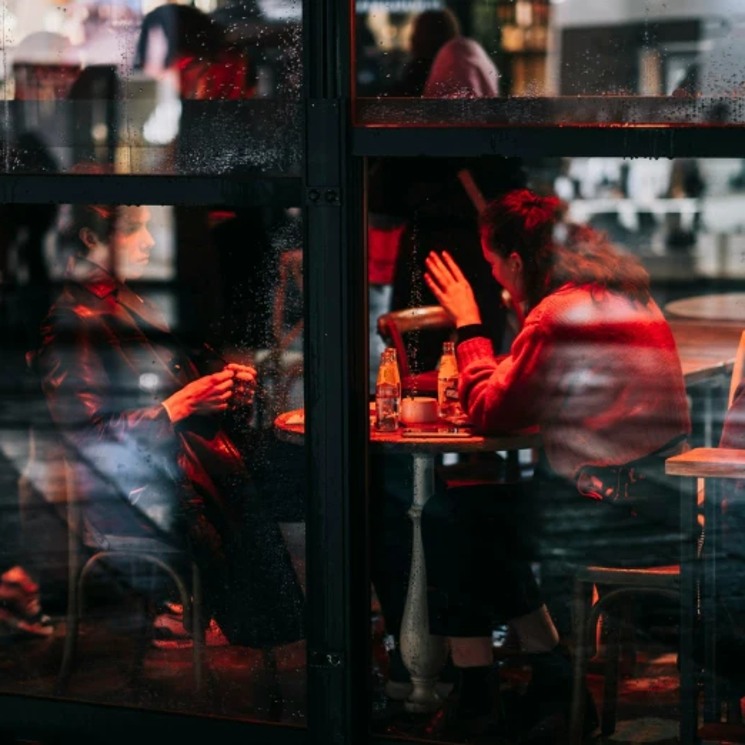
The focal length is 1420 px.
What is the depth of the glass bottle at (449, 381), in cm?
385.9
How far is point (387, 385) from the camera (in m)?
3.727
